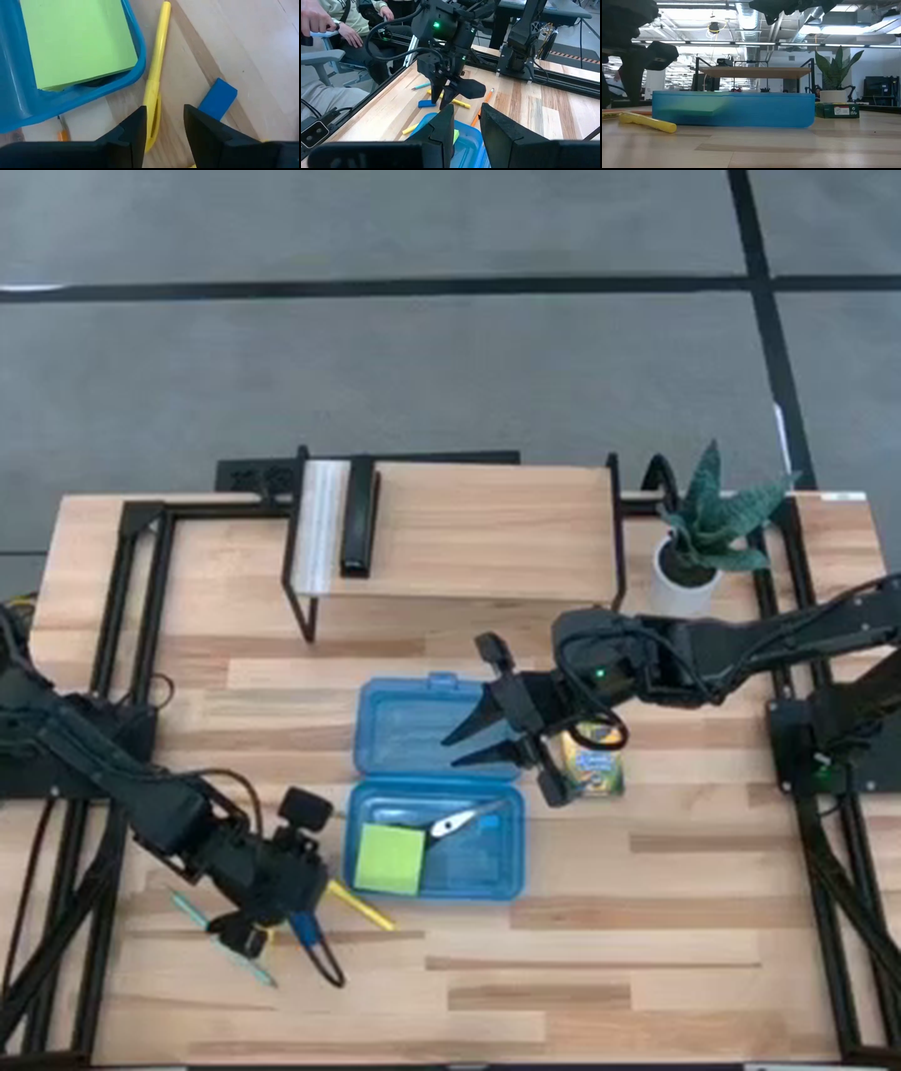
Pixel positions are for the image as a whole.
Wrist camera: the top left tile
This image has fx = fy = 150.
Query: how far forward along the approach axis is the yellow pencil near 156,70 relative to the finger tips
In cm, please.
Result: About 3.2 cm along the axis.
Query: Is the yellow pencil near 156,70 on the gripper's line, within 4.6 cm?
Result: yes
